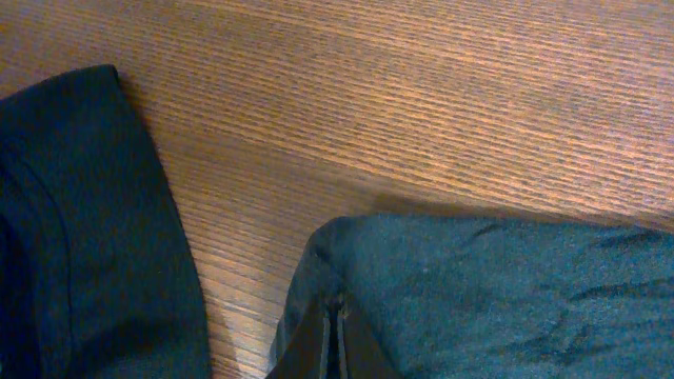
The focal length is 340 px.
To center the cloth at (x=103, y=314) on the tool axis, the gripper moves 9.8 centimetres to the left and 3.8 centimetres down.
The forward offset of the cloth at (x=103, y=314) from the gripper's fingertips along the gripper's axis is 3.4 centimetres.
